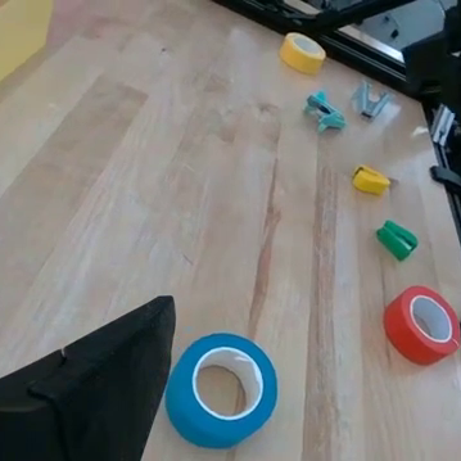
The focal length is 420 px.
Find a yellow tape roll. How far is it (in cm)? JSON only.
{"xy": [302, 52], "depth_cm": 55.7}
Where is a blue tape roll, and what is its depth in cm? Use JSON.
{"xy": [211, 430], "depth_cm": 21.8}
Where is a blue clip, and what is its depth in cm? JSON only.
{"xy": [330, 117], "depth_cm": 49.6}
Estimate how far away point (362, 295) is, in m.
0.36
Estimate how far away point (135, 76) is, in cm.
41.8
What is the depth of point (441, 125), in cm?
62.5
